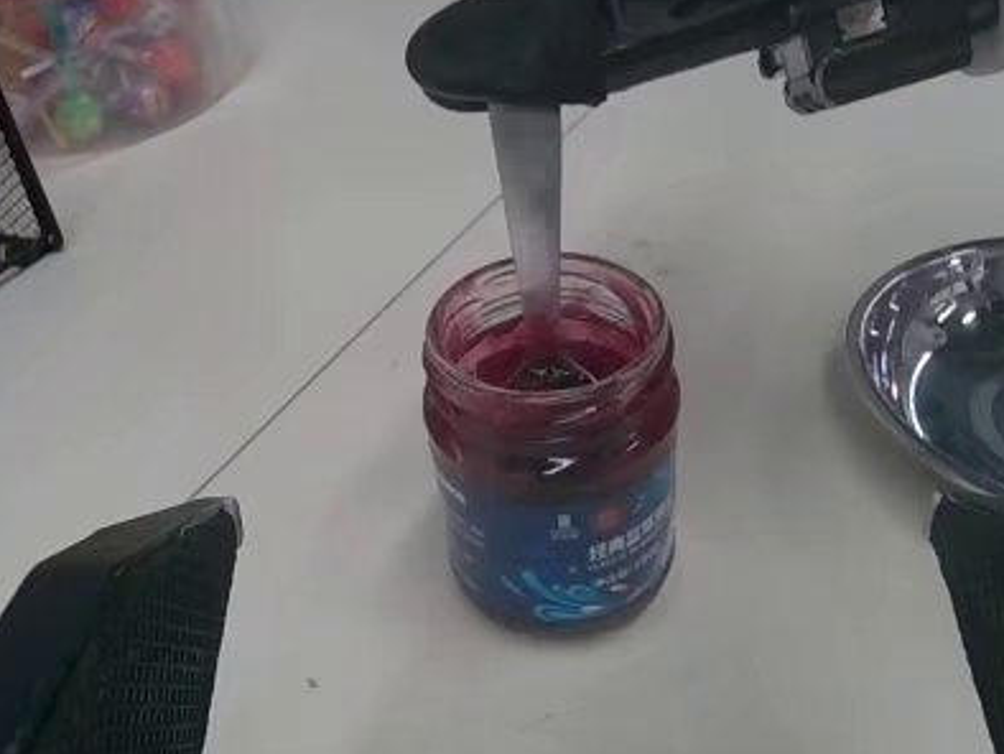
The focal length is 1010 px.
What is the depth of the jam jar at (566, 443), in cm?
21.6
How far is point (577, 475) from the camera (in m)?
0.209
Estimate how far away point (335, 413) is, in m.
0.323
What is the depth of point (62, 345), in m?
0.370
